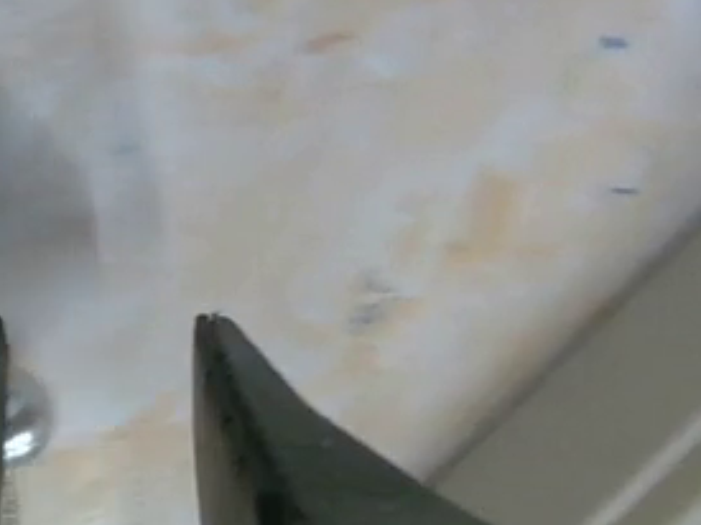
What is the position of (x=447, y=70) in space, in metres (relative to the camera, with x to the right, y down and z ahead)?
(0.015, -0.031, 0.182)

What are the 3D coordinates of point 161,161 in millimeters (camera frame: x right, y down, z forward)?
(-27, -15, 158)

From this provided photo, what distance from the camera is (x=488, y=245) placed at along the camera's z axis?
0.694ft

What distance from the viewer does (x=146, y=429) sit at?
0.184 metres

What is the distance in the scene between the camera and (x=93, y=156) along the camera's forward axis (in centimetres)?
15.1

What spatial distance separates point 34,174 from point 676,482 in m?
0.175

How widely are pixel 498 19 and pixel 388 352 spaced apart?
0.209 ft

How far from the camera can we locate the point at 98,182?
0.503ft

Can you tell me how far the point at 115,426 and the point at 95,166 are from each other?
0.049 metres

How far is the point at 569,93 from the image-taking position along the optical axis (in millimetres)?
202

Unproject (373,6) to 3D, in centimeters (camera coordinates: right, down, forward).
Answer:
(0.3, -3.8, 16.7)

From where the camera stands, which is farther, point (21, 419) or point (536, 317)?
point (536, 317)

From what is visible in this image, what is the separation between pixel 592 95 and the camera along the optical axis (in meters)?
0.207

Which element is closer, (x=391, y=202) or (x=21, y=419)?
(x=21, y=419)

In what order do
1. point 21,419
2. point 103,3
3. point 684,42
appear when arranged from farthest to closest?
1. point 684,42
2. point 21,419
3. point 103,3

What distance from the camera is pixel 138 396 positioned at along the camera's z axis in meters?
0.179

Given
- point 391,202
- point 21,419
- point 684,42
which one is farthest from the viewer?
point 684,42

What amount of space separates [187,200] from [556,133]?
74mm

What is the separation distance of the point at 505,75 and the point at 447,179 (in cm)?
2.0

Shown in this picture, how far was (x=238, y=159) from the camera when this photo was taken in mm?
166

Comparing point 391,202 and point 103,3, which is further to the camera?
point 391,202

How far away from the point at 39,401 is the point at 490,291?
0.297ft

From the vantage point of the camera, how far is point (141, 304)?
0.170 metres
